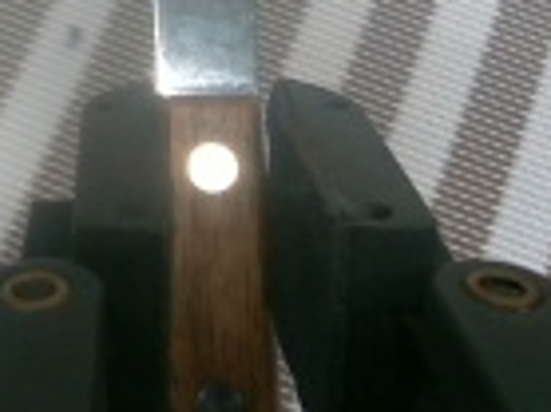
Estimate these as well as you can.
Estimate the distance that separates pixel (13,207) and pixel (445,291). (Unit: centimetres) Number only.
9.7
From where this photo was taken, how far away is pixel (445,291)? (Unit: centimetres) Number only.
7.4
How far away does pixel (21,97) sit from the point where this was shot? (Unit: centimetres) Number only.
15.3
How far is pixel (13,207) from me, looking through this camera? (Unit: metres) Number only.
0.150
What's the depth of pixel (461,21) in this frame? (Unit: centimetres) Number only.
16.9
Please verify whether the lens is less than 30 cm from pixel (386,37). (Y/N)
Y
